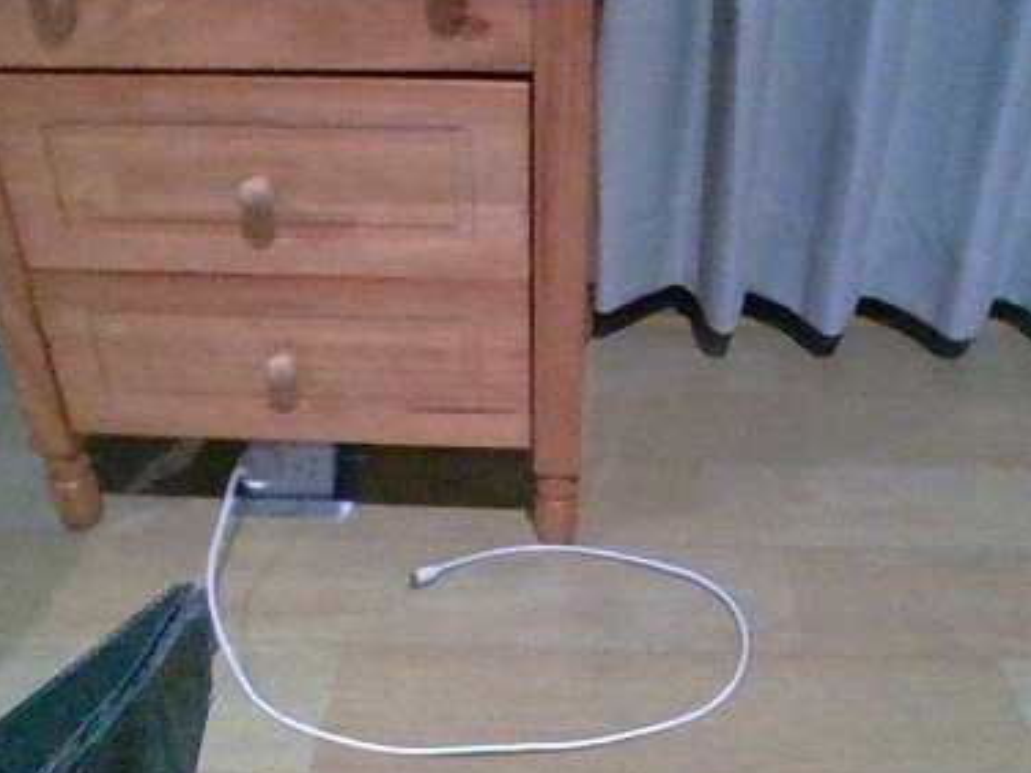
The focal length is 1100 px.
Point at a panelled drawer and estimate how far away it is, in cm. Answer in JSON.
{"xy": [135, 171], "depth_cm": 77.8}
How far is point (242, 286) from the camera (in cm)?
81.5
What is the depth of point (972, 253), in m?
1.004
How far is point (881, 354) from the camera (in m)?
1.242
